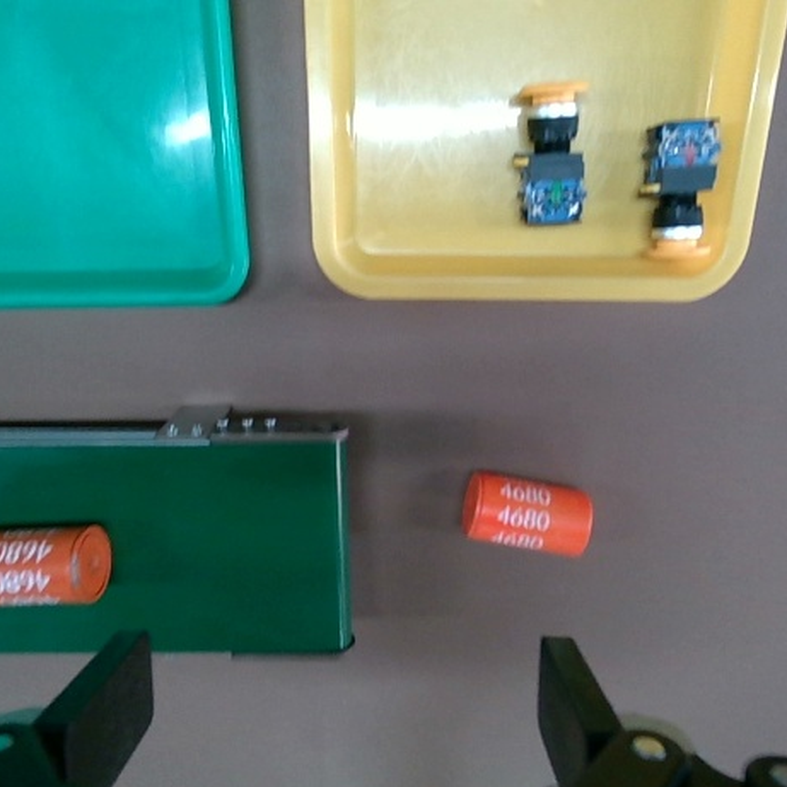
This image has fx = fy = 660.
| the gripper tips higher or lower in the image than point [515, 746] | higher |
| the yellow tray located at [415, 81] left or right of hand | right |
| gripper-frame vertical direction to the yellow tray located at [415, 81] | up |
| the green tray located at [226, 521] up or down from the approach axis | down |
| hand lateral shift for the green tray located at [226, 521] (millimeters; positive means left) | 93 |
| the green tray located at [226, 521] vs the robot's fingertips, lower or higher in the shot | higher |
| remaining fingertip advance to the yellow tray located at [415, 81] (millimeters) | 259 |
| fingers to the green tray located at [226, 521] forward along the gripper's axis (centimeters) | 24.7 |
